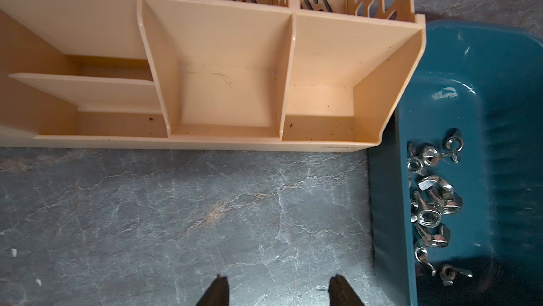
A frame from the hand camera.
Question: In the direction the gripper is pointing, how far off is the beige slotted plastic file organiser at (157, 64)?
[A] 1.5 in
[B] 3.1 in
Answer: B

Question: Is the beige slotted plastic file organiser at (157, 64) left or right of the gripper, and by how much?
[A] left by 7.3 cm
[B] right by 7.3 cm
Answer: A

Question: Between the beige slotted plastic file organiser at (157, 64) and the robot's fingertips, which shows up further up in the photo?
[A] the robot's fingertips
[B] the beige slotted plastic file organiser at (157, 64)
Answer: B

